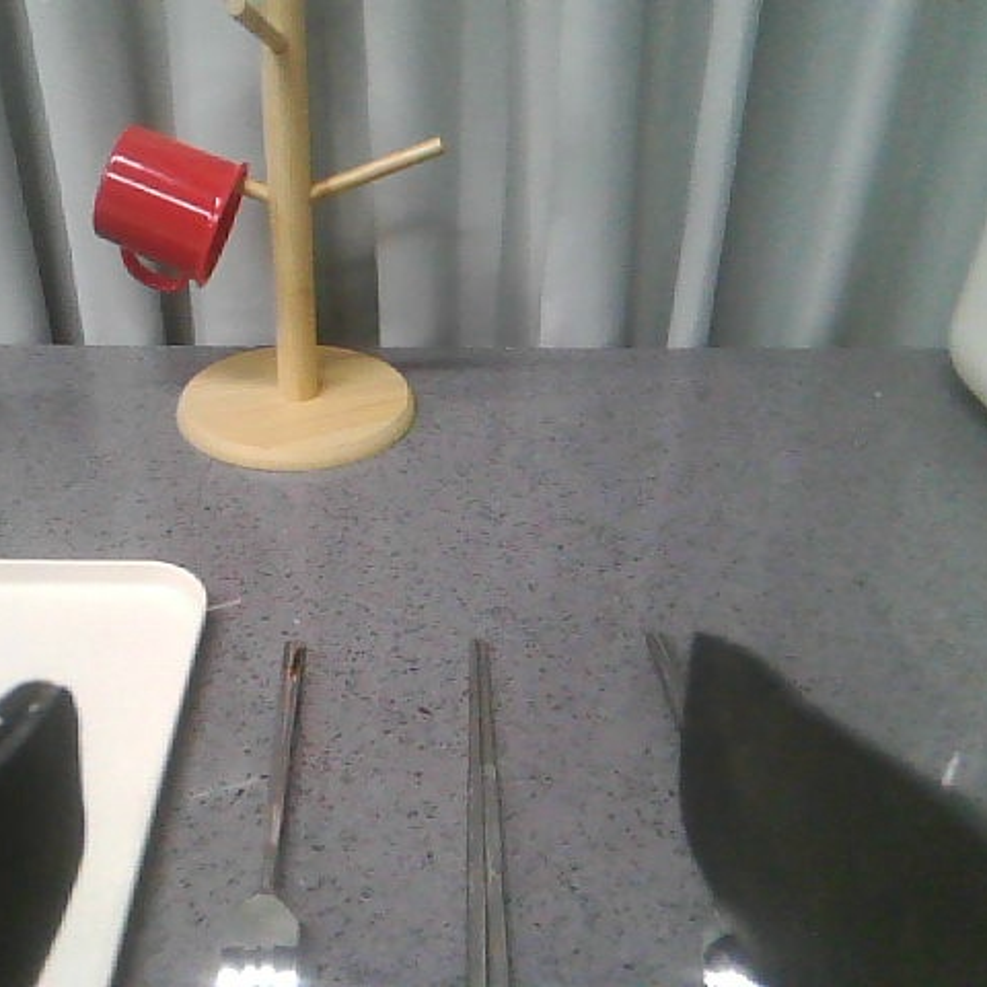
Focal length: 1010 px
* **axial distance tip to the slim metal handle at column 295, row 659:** 290 mm
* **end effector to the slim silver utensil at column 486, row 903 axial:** 173 mm
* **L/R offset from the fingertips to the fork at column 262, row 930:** 39 mm to the left
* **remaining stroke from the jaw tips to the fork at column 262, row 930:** 164 mm
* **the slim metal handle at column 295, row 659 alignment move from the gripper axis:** 37 mm to the left, 163 mm down
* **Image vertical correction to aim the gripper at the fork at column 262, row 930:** down
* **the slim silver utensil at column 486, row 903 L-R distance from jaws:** 36 mm to the right
